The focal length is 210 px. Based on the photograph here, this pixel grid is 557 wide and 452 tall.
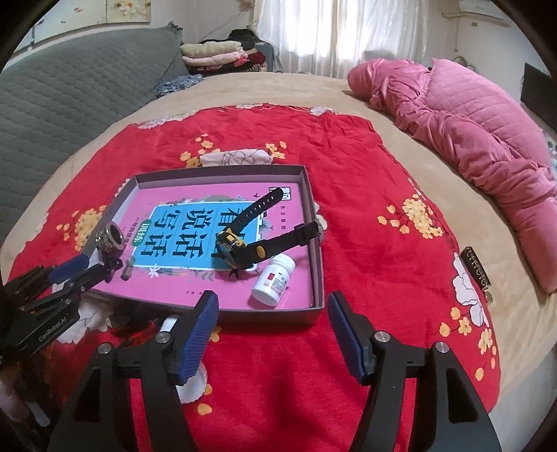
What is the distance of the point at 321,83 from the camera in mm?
1018

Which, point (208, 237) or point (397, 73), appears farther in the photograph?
point (397, 73)

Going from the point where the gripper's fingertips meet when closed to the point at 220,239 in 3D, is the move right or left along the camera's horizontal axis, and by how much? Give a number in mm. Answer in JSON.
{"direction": "left", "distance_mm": 53}

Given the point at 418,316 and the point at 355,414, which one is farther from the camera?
the point at 418,316

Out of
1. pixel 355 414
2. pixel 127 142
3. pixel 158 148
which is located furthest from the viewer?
pixel 127 142

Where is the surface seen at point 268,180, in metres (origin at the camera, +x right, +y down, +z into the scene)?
(-0.010, -0.092, 0.330)

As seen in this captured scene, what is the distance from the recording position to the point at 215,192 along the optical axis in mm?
318

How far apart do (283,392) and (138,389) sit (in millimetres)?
141

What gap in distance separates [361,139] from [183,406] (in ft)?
1.919

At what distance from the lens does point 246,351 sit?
7.01 inches

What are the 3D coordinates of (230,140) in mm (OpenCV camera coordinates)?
(-94, -213, 426)

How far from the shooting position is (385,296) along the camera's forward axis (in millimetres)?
211

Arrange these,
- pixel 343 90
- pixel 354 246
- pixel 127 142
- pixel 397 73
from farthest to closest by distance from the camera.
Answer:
pixel 343 90 → pixel 397 73 → pixel 127 142 → pixel 354 246

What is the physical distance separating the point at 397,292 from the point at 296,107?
2.004 feet

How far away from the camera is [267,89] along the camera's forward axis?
85.9cm

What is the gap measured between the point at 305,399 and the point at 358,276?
145 millimetres

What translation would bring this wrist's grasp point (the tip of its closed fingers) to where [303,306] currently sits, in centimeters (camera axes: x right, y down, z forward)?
(2.7, 2.8, 6.8)

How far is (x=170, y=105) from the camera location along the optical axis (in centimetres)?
73.0

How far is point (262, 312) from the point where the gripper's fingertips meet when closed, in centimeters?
4.6

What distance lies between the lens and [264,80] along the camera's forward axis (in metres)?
1.043

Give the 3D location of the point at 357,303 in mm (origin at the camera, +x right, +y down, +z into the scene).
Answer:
(87, 67, 205)

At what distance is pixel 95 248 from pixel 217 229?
0.624 ft

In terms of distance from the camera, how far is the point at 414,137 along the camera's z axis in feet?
1.784

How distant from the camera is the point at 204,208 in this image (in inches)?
11.57

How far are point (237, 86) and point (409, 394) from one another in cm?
126.8

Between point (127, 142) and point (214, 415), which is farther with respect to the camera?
point (127, 142)

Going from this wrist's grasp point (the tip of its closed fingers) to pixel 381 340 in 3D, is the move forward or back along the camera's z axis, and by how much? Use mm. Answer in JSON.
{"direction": "back", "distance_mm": 58}
